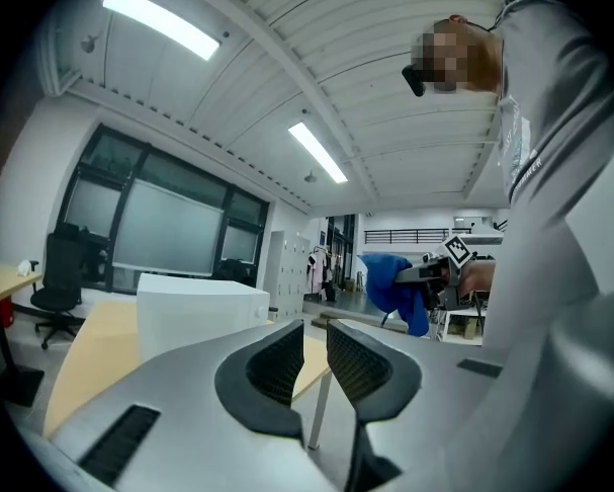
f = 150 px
Which one is closer to the lens, the surface at [255, 195] or the surface at [232, 187], in this image?

The surface at [232, 187]

Please estimate how far the surface at [232, 187] lies from the surface at [317, 182].

Approximately 177 cm

Is it the surface at [317, 182] or the surface at [194, 123] that's closer to the camera?

The surface at [194, 123]

Any idea how far the surface at [311, 105] is from the surface at [256, 145]?

Approximately 113 cm

Tell me the distance from the camera to the surface at [311, 294].

Approximately 445 cm

